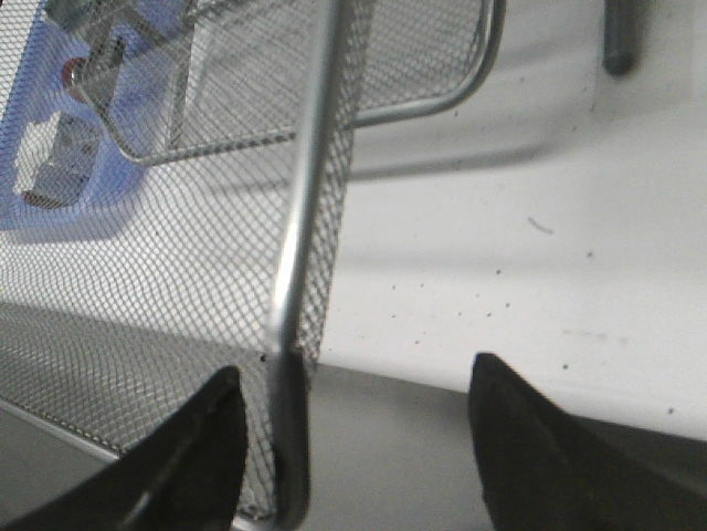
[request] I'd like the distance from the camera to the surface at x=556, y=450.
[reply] approximately 7.5 centimetres
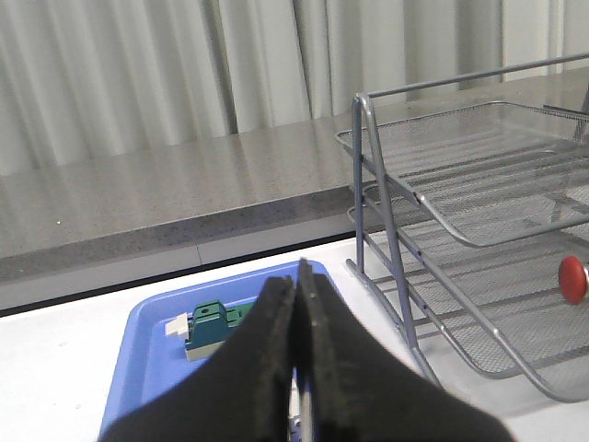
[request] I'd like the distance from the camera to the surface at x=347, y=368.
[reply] approximately 6.8 centimetres
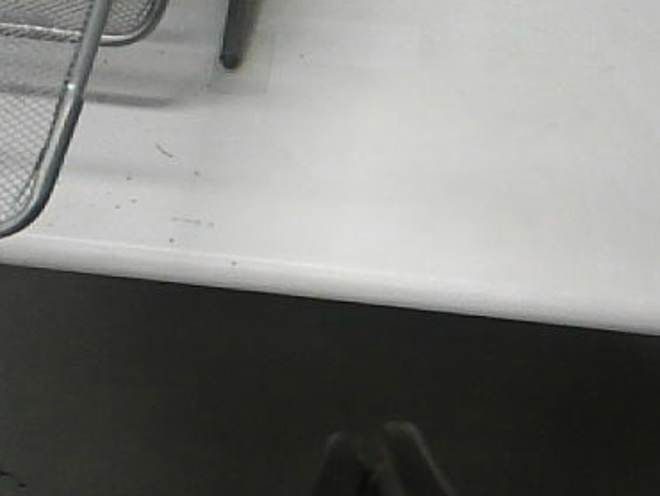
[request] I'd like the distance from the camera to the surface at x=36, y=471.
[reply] approximately 112.0 centimetres
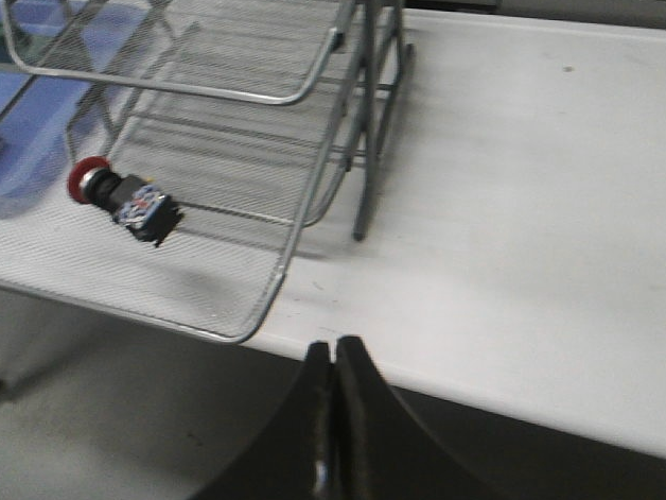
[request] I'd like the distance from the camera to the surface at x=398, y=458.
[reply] approximately 7.0 centimetres
